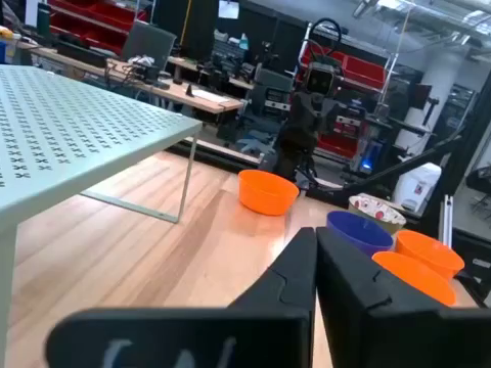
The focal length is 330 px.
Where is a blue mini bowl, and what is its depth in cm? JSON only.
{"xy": [358, 229], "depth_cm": 62.0}
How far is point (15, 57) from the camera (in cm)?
246.7
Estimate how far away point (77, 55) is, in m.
2.12
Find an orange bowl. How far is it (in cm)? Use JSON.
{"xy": [267, 199], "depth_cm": 59.6}
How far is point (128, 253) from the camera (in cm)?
38.7
